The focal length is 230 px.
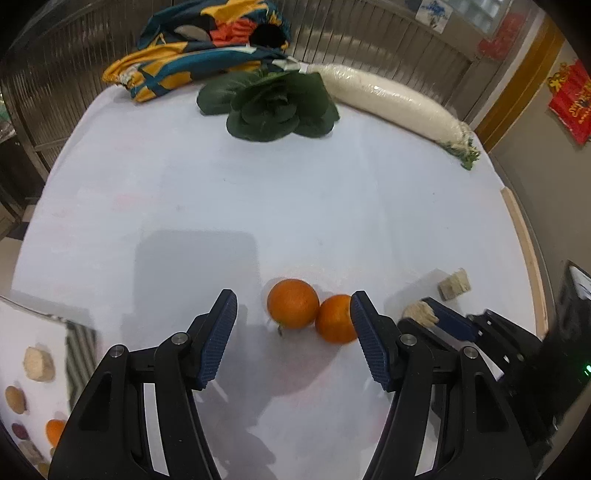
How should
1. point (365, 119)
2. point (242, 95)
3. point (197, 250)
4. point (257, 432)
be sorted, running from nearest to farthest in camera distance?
point (257, 432) < point (197, 250) < point (242, 95) < point (365, 119)

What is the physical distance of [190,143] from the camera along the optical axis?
0.674 feet

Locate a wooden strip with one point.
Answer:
(525,255)

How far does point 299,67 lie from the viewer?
294mm

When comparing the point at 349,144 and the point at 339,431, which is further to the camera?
the point at 349,144

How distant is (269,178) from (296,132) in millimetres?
82

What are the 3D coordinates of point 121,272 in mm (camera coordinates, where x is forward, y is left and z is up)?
(136, 130, -24)

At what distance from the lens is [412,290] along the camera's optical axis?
179mm

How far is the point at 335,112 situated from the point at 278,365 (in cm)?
29.8

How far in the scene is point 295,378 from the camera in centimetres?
13.2

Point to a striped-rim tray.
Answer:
[79, 353]

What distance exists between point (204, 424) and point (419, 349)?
135mm

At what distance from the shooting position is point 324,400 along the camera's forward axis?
12.7cm

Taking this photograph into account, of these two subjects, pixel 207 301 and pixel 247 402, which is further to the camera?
pixel 207 301

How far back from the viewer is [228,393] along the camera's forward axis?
4.65 inches

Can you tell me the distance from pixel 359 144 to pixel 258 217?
0.169 metres

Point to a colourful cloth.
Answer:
(207,41)

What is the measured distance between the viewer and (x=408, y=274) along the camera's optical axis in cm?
18.6

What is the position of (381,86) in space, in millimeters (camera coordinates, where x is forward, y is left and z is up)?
(260, -130, 227)

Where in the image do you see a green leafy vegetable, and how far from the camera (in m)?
[275, 107], 0.233 m

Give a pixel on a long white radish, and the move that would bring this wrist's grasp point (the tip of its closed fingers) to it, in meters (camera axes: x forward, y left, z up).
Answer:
[395, 102], offset (0.140, -0.155, 0.244)

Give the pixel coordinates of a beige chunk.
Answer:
[38,363]

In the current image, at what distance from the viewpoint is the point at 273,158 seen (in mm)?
215
